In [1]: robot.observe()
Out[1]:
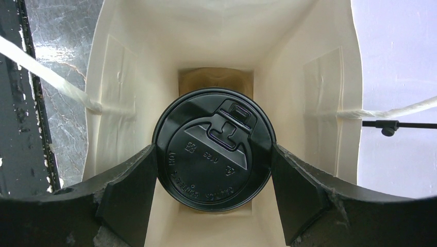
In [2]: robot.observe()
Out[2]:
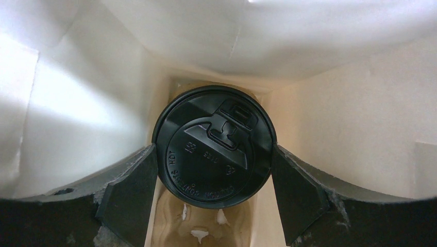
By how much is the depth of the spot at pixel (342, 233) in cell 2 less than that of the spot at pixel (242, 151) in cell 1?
85 millimetres.
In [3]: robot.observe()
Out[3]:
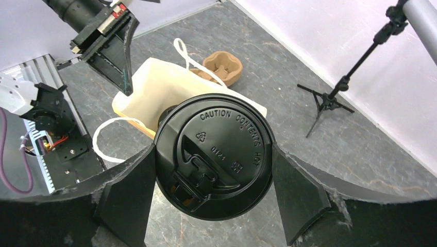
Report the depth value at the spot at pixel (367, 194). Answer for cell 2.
70 millimetres.
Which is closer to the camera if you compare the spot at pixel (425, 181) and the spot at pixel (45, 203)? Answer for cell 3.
The spot at pixel (45, 203).
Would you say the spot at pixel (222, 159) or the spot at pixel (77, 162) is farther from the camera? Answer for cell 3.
The spot at pixel (77, 162).
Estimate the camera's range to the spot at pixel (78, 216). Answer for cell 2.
62 millimetres.
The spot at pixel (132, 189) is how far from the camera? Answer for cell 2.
100 millimetres.
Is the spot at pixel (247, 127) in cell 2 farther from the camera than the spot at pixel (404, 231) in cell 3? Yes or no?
Yes.
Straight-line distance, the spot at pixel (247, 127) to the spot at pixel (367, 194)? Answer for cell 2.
78 millimetres.
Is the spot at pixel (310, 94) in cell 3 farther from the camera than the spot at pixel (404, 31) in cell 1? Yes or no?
Yes.
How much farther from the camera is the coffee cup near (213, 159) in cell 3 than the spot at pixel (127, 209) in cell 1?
51 millimetres.
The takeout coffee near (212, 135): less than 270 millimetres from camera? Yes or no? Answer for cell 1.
Yes.
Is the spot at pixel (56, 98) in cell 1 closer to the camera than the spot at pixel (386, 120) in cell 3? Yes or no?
Yes.
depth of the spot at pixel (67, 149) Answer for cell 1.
284 millimetres.
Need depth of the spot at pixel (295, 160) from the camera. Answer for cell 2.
113 millimetres.
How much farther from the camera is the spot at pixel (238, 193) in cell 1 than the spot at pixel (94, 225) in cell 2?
80 millimetres.
